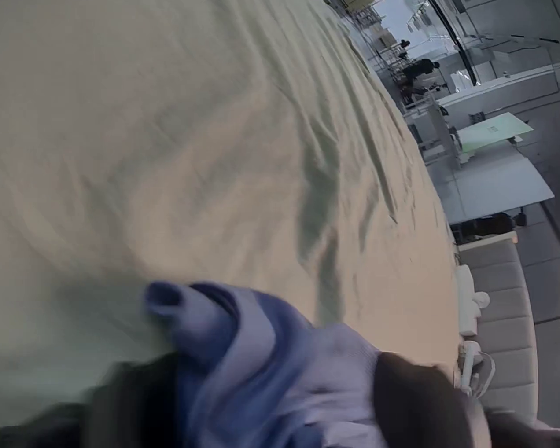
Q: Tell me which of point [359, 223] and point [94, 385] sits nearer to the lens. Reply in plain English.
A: Point [94, 385], it seems.
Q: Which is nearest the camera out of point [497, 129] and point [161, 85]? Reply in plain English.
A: Point [161, 85] is nearer.
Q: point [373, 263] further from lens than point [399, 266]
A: no
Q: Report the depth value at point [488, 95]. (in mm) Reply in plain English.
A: It's roughly 3795 millimeters from the lens.
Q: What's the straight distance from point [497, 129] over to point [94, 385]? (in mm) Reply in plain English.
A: They're about 4862 millimeters apart.
